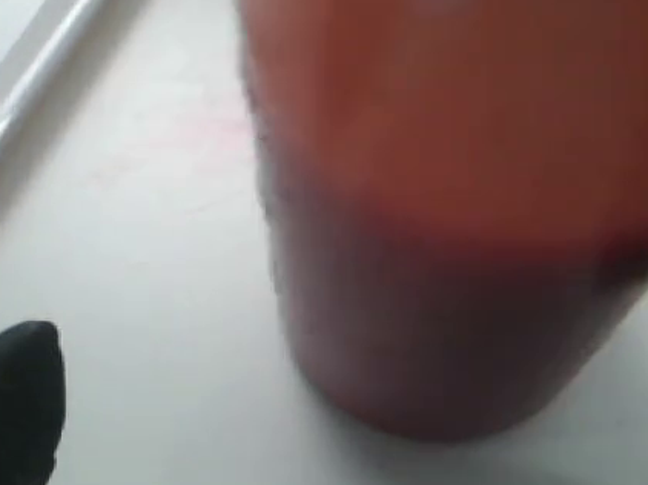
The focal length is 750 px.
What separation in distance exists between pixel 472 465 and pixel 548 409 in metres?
0.020

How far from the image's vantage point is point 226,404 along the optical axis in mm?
160

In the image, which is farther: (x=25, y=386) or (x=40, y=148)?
(x=40, y=148)

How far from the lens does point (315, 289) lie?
10.9 cm

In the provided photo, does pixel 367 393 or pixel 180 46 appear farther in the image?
pixel 180 46

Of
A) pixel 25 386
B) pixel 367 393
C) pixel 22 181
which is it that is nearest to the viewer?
pixel 25 386

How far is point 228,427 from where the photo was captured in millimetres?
158

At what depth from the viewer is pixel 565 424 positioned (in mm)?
156

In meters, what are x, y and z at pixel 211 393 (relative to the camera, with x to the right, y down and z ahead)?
(-0.023, 0.031, 0.161)

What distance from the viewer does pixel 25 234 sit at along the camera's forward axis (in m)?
0.178

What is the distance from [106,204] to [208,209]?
24mm

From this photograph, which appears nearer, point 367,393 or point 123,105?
point 367,393

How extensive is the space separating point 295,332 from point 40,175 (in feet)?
0.269

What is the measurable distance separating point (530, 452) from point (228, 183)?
91mm

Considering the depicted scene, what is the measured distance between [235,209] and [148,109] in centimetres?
3.7

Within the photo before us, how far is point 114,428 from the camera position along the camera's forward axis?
15.8 cm

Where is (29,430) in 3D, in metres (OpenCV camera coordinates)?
(-0.036, 0.023, 0.098)

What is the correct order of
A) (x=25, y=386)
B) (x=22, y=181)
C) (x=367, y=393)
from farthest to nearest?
(x=22, y=181) → (x=367, y=393) → (x=25, y=386)

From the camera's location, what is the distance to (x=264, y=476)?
0.154m

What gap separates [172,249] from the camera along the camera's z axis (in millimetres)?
176

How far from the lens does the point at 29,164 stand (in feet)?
0.613

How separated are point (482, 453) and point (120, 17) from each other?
145 millimetres

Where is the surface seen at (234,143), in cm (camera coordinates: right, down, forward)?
(-2.2, -2.5, 18.8)
